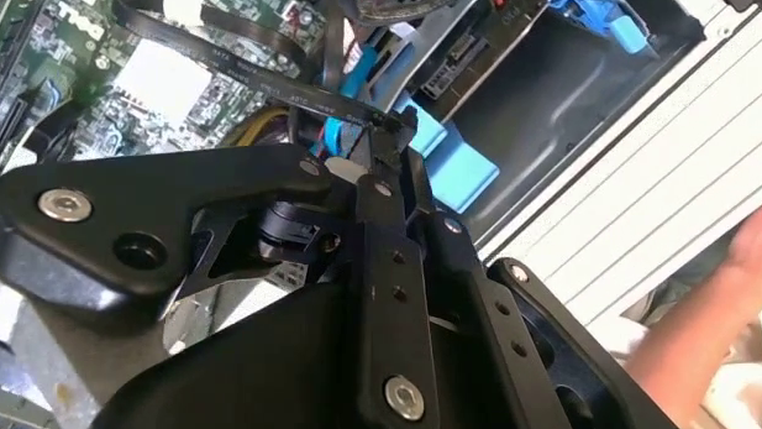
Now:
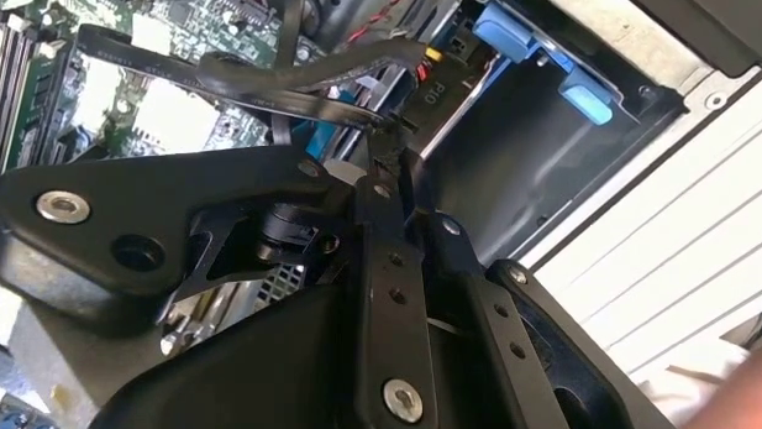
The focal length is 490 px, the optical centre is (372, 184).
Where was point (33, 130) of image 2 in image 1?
out of view
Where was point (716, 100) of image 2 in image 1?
[726, 30]
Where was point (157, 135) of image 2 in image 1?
[138, 95]
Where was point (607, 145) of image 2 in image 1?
[621, 81]
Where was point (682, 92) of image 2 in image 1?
[703, 22]
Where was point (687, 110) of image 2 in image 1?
[704, 38]
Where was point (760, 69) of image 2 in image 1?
[757, 6]
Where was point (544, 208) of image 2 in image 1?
[568, 138]
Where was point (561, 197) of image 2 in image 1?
[583, 128]
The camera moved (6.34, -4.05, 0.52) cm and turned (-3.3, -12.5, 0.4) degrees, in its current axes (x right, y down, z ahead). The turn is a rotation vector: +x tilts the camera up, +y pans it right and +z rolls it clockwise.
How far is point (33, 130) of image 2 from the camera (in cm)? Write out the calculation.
In image 1: out of view, so can't triangulate
Estimated depth ≈ 31.4 cm
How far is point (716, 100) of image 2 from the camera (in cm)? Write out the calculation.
In image 1: (726, 30)
Lens distortion: small
Corrected for the turn = (726, 30) rotated by (3.3, 12.5, -0.4) degrees = (933, -44)
Parallax in x = 933 − 716 = 217 px
Pixels from centre = 933 − 372 = 561 px
Depth = (focal length × move right − pixels from centre × move ahead) / parallax = (490 × 6.34 − 561 × 0.52) / 217 = (3106.6 − 291.72) / 217 = 2814.88 / 217 = 13.0 cm
